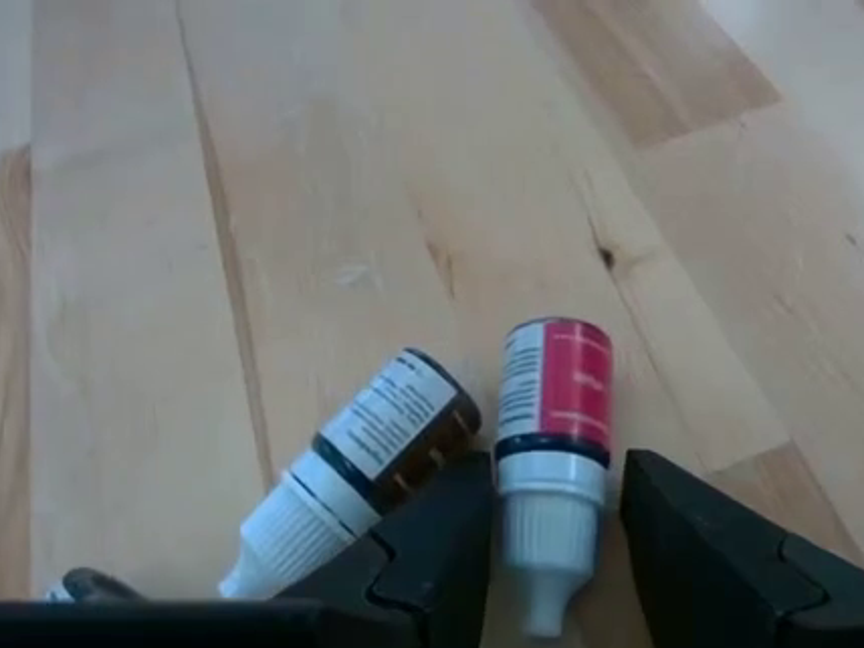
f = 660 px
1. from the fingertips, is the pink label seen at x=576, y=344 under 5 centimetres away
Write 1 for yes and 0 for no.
1
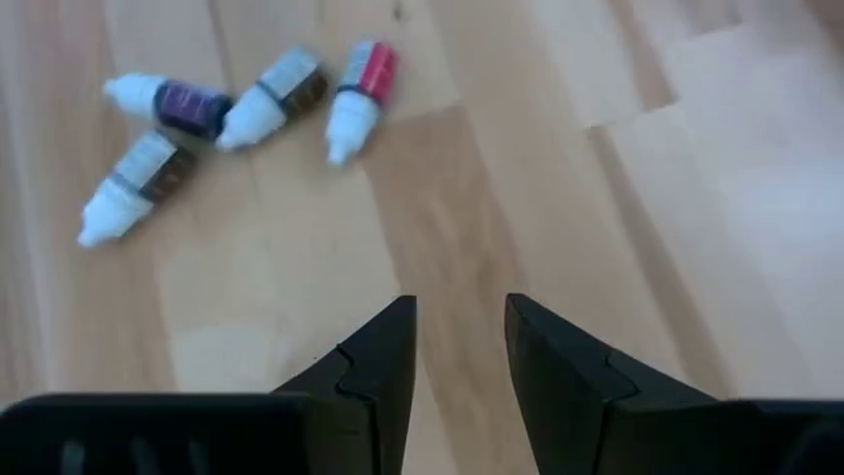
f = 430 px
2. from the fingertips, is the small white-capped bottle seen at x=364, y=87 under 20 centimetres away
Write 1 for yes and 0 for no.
1
